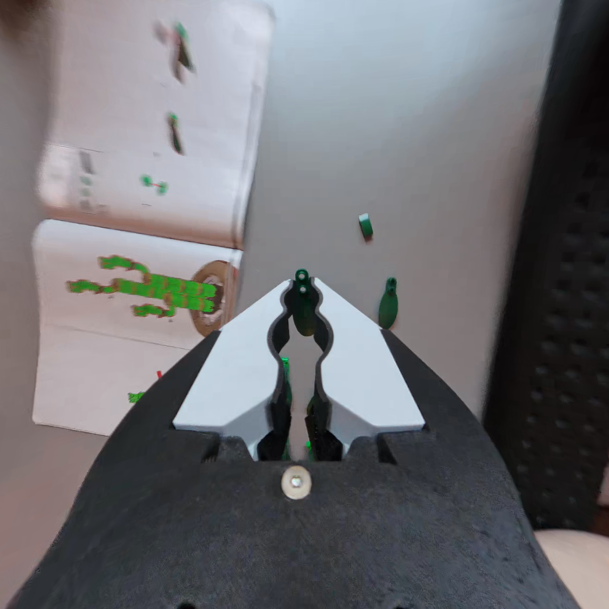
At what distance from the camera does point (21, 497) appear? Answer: 255 mm
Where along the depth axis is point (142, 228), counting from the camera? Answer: 225 mm
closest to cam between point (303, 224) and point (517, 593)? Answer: Point (517, 593)
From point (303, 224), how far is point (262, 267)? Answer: 52 mm
